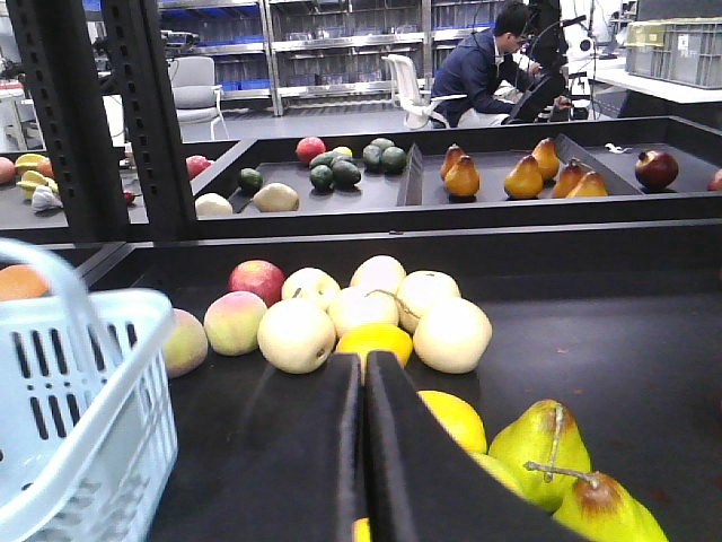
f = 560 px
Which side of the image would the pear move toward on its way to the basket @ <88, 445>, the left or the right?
left

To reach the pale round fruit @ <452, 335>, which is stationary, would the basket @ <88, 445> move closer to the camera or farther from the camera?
farther

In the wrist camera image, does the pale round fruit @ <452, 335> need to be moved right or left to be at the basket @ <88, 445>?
left

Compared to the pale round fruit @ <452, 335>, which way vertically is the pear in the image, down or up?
up

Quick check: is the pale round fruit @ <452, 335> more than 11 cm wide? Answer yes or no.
no

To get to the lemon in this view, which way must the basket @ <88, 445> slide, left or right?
right

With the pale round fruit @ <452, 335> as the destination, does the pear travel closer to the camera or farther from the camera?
closer

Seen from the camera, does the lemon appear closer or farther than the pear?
closer

